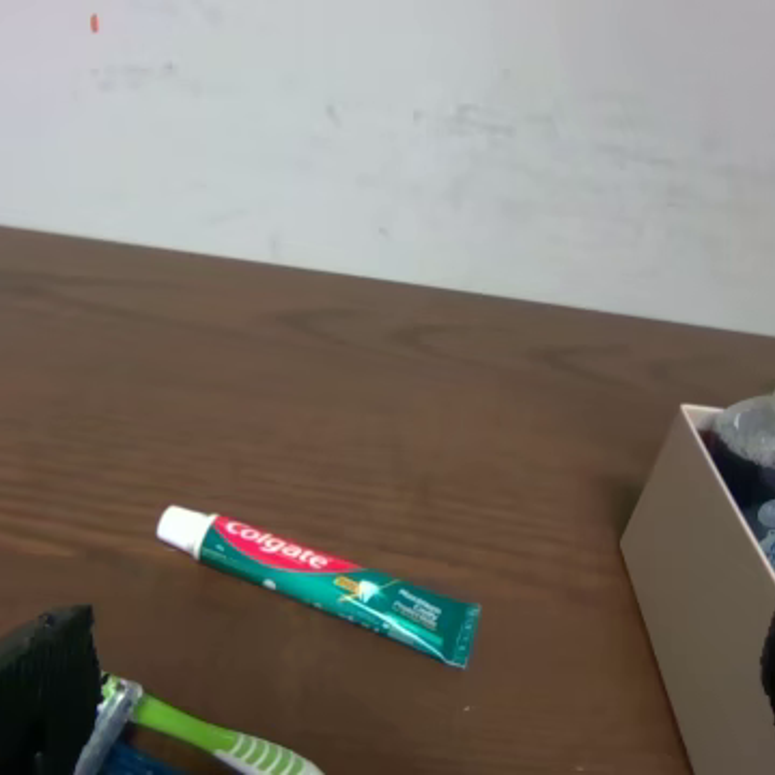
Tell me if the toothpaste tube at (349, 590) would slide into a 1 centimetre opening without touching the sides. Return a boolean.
false
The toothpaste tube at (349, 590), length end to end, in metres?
around 0.145 metres
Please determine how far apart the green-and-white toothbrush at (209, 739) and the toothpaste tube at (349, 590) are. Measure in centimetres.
Close to 8.0 centimetres.
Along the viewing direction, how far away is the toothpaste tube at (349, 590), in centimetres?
The toothpaste tube at (349, 590) sits about 29.5 centimetres away.
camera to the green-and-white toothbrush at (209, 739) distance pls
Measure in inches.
9.3 inches from the camera.
